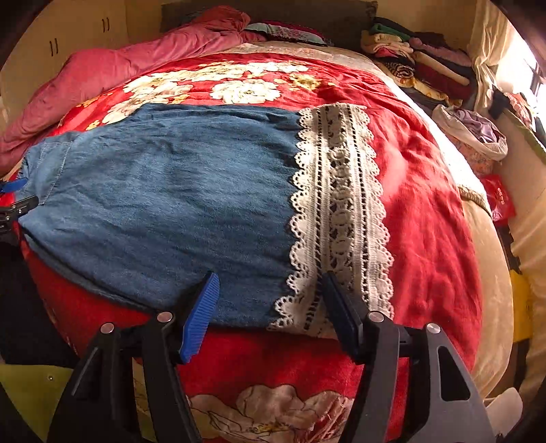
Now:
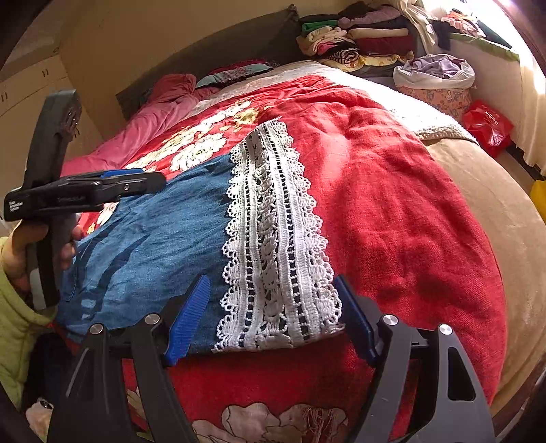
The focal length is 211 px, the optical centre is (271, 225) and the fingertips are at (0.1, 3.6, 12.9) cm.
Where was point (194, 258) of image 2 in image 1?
[248, 216]
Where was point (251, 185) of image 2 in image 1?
[325, 163]
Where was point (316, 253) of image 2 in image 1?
[384, 268]
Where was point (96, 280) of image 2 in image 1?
[88, 189]
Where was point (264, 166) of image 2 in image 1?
[343, 150]
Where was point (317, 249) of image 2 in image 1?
[385, 265]
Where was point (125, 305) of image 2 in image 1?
[132, 239]
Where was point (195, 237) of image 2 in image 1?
[246, 185]
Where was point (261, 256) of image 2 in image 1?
[331, 252]
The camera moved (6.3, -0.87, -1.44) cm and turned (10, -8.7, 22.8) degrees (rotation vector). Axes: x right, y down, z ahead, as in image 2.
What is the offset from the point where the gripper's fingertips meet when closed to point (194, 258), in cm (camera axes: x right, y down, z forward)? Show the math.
Match in image 1: (248, 216)
Lens distortion: small
Without the rotation = (248, 216) rotated by (-10, 8.7, -22.8) degrees = (285, 255)
Shift in x = 285 − 194 = 91 px
Pixels from centre = 285 − 271 = 14 px
Depth = (focal length × move right − pixels from centre × move ahead) ÷ shift = (211 × 6.3 − 14 × (-1.44)) ÷ 91 = (1329.3 − (-20.16)) ÷ 91 = 1349.46 ÷ 91 = 14.8 cm
Right of the camera ≈ -5.7 cm
Down from the camera ≈ 2.4 cm
From the fingertips = (right, down, depth) − fingertips = (-5.7, 2.4, 14.8) − (0.1, 3.6, 12.9) = (-5.8, -1.2, 1.9) cm
Would closing now pinch that exact spot? no
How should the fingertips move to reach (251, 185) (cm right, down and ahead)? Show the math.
Match in image 1: (325, 163)
Lens distortion: small
Without the rotation = (325, 163) rotated by (-10, 8.7, -22.8) degrees = (335, 177)
Shift in x = 335 − 251 = 84 px
Pixels from centre = 335 − 271 = 64 px
Depth = (focal length × move right − pixels from centre × move ahead) ÷ shift = (211 × 6.3 − 64 × (-1.44)) ÷ 84 = (1329.3 − (-92.16)) ÷ 84 = 1421.46 ÷ 84 = 16.9 cm
Right of the camera = (x − centre x) × depth ÷ focal length = (251 − 271) × 16.9 ÷ 211 = -1.6 cm
Down from the camera = (y − centre y) × depth ÷ focal length = (185 − 225) × 16.9 ÷ 211 = -3.2 cm
From the fingertips = (right, down, depth) − fingertips = (-1.6, -3.2, 16.9) − (0.1, 3.6, 12.9) = (-1.7, -6.8, 4.0) cm
Would closing now pinch that exact spot? no
